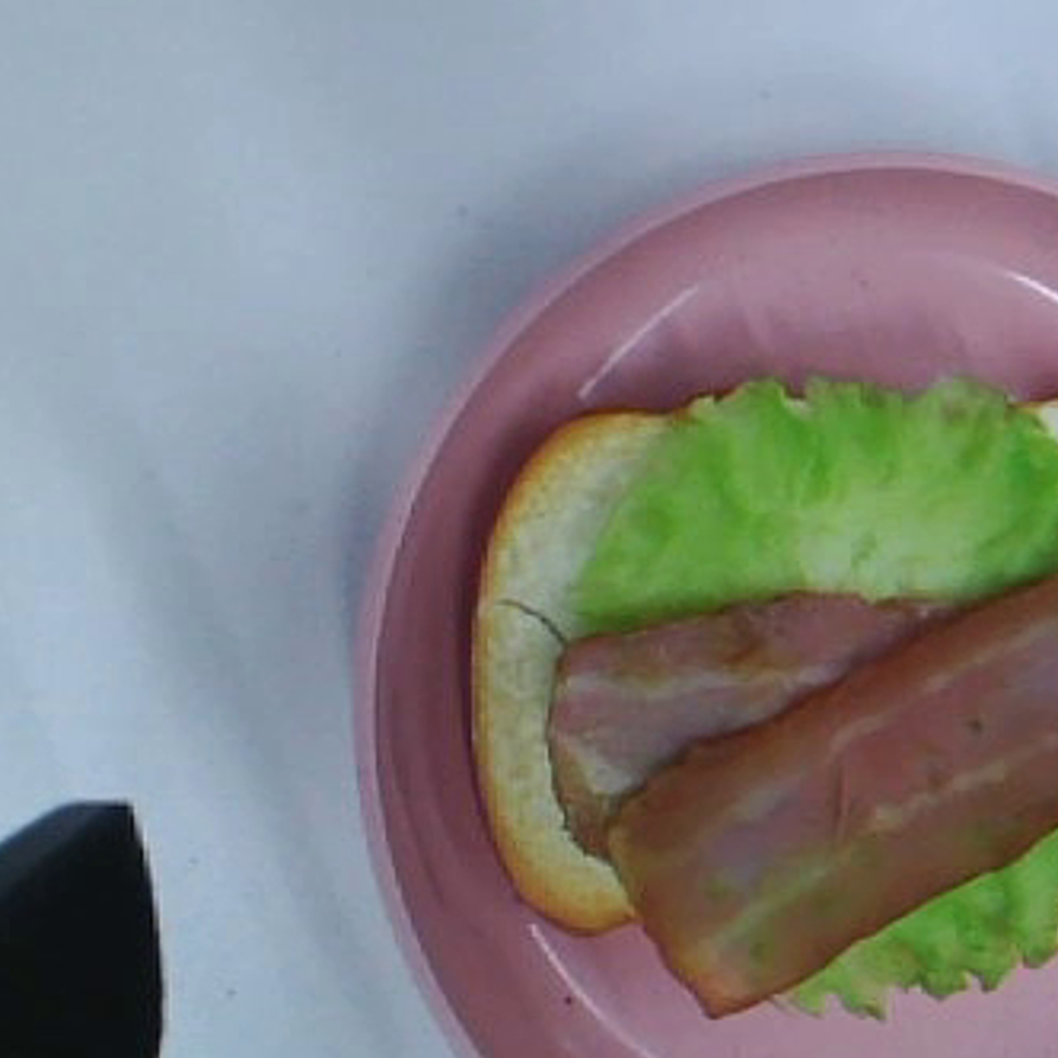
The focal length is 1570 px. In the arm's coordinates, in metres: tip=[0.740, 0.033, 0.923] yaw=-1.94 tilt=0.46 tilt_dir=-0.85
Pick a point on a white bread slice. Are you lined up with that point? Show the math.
White bread slice: at (530, 626)
Spot straight below the gripper: (514, 703)
Gap right in the image: about 0.002 m
Gap up in the image: about 0.014 m
Image right, in the arm's axes = (cos(yaw), sin(yaw)) = (cos(-1.94), sin(-1.94)) = (-0.361, -0.933)
Image up, in the arm's axes = (-sin(yaw), cos(yaw)) = (0.933, -0.361)
Move = gap right * image right + gap up * image up = 0.002 * (-0.361, -0.933) + 0.014 * (0.933, -0.361) = (0.012, -0.007) m
New position = tip + move = (0.740, 0.033) + (0.012, -0.007) = (0.752, 0.026) m
Length of the move = sqrt(0.012^2 + (-0.007)^2) = 0.014 m
Lined up (within 0.02 m)? 0.014 < 0.02, so yes
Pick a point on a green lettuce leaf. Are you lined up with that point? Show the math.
Green lettuce leaf: at (814, 479)
Spot straight below the gripper: (514, 703)
Gap right in the image: about 0.054 m
Gap up in the image: about 0.041 m
Image right, in the arm's axes = (cos(yaw), sin(yaw)) = (cos(-1.94), sin(-1.94)) = (-0.361, -0.933)
Image up, in the arm's axes = (-sin(yaw), cos(yaw)) = (0.933, -0.361)
Move = gap right * image right + gap up * image up = 0.054 * (-0.361, -0.933) + 0.041 * (0.933, -0.361) = (0.019, -0.065) m
New position = tip + move = (0.740, 0.033) + (0.019, -0.065) = (0.759, -0.032) m
Length of the move = sqrt(0.019^2 + (-0.065)^2) = 0.068 m
Lined up (within 0.02 m)? 0.068 >= 0.02, so no
